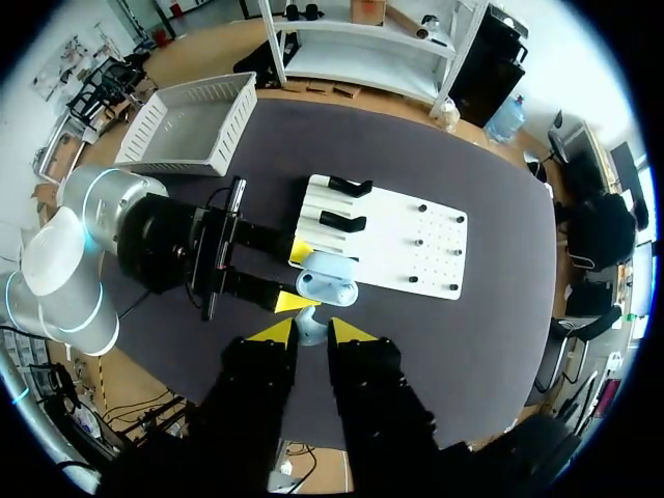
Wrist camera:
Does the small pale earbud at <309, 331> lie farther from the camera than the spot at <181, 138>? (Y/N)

N

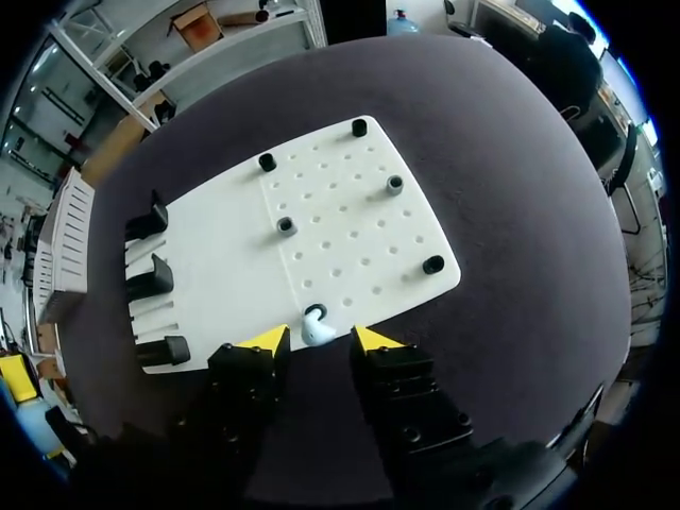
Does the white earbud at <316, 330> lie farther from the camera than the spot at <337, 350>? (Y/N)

N

